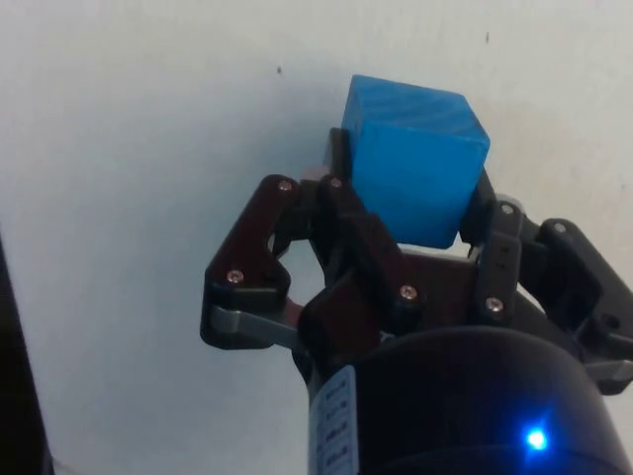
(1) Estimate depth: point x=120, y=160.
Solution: 365 mm
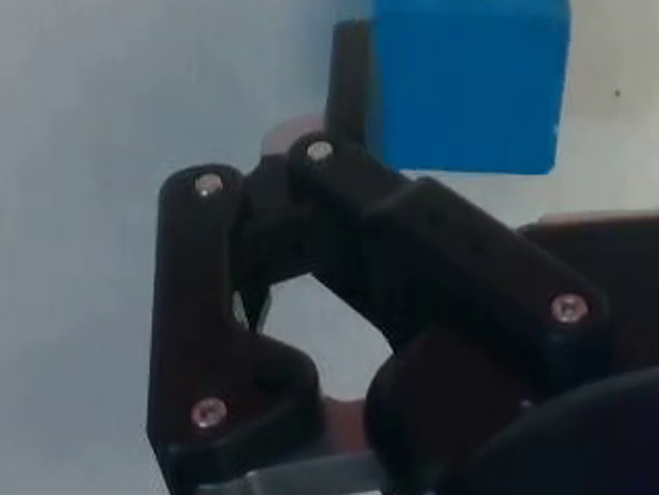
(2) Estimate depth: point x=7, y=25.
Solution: 374 mm
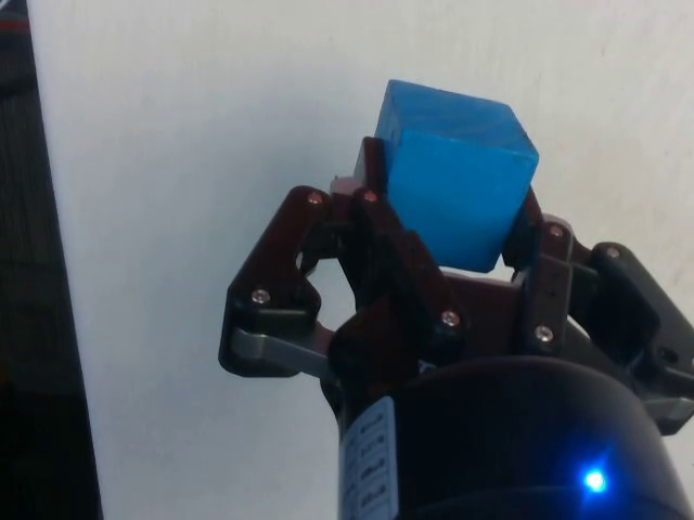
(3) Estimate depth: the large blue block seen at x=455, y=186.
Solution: 204 mm
